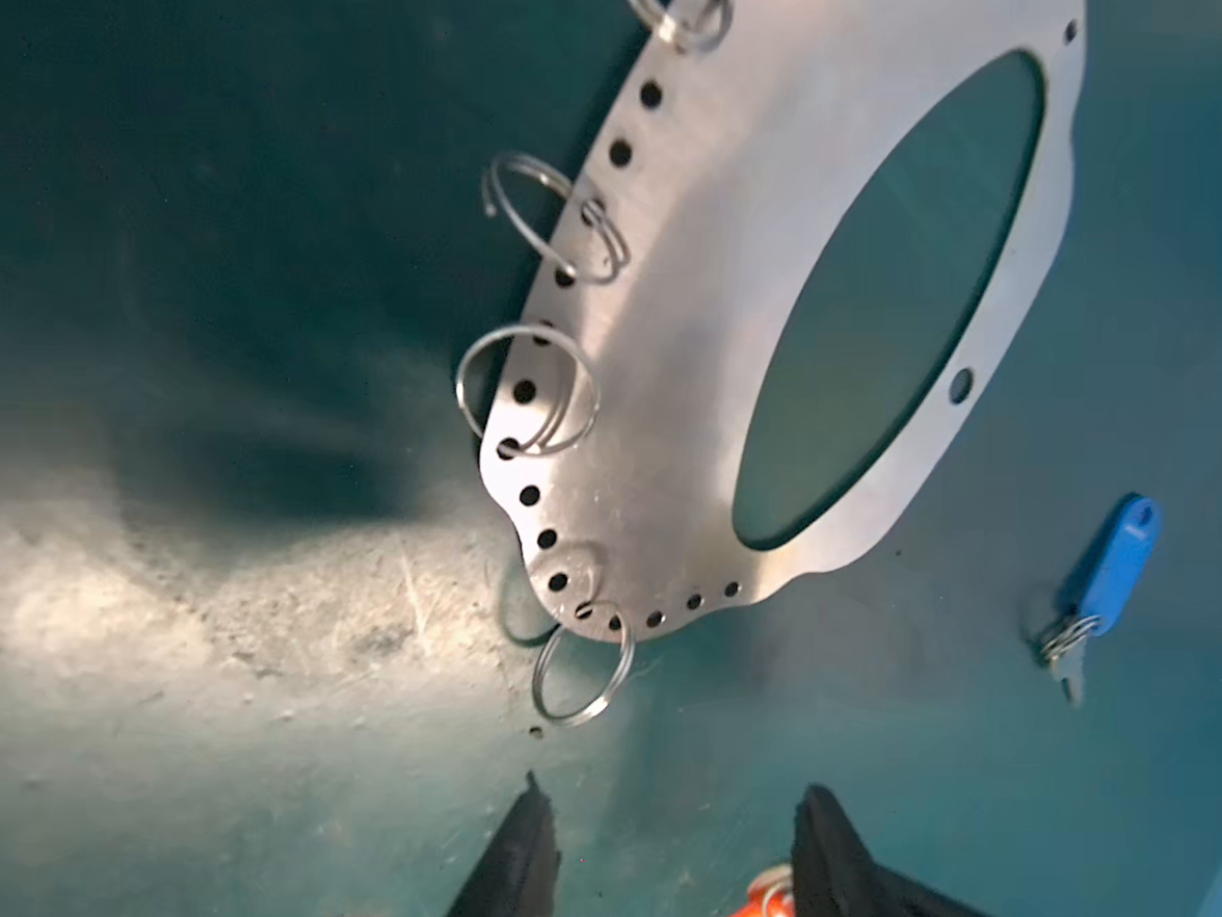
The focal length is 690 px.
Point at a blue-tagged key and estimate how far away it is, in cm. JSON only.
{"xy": [1124, 545], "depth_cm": 24.1}
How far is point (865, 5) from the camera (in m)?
0.125
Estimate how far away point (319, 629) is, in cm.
11.5
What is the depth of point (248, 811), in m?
0.120
